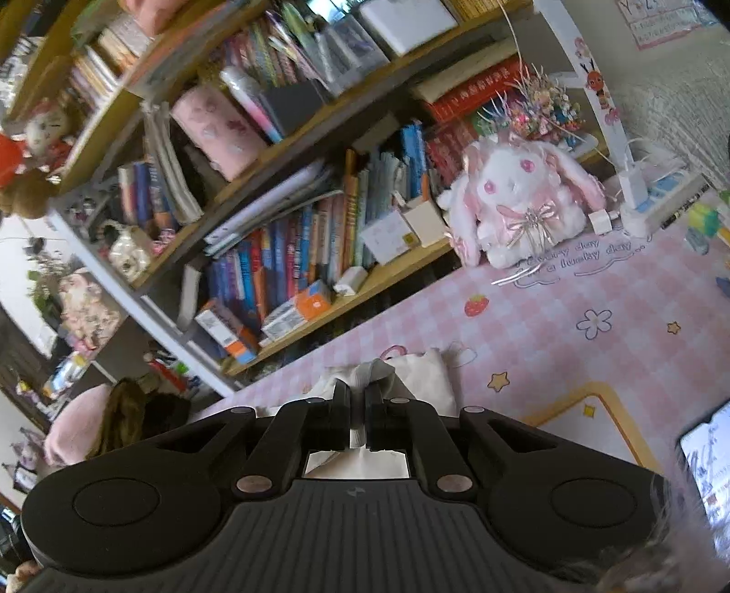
Q: depth from camera for the point at (430,252)
I need it in cm. No need to be exact. Number only.
A: 55
Q: depth from camera for the point at (165,163)
I need it in cm. No need to be exact. Number only.
A: 44
Q: depth from camera for the point at (386,30)
I need it in cm. No need to be exact. Number only.
A: 35
Q: depth from camera for the point at (289,469)
I need it in cm. No need to be exact. Number only.
A: 6
Q: depth from camera for the point at (389,485)
I need it in cm. No need to be exact. Number only.
A: 6
Q: depth from camera for the point at (555,160)
I need it in cm. No need to be exact. Number only.
A: 36
Q: How far is the point at (278,306) from where the picture was taken (cm)? No need to be exact. Number only.
A: 69
Q: How far would I have to move to get from the point at (389,485) to the point at (386,30) in a straight line (cm)? No need to be exact. Number only.
A: 50
